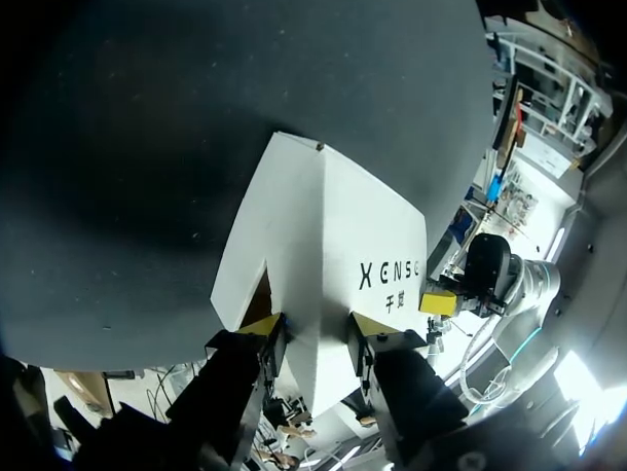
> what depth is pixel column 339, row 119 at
Approximately 14.2 cm.
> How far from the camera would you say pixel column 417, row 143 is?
Approximately 22.6 cm.
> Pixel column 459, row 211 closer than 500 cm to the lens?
Yep.
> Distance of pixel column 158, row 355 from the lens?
Approximately 14.6 cm.
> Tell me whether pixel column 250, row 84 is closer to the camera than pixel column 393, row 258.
Yep.
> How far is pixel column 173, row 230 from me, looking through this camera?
Approximately 11.0 cm.
